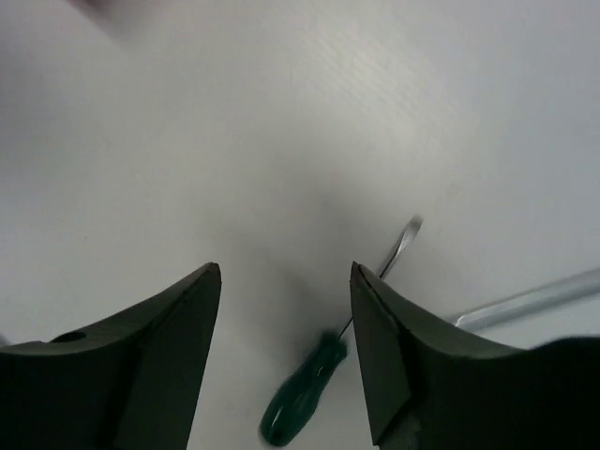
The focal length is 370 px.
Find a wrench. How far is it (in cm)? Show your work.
Location: (525, 301)
Edge pixels: (524, 292), (531, 314)
Size in pixels = √((531 - 524)² + (314 - 292)²) = 23 px
Real size ≈ 1.5 cm
Distance from the camera = focal length · real size / size in pixels = 370 · 1.5 / 23 = 24.1 cm
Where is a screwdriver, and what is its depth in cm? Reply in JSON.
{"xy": [305, 399], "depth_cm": 26.5}
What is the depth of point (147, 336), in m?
0.08
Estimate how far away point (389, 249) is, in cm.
25.4
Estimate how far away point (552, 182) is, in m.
0.23
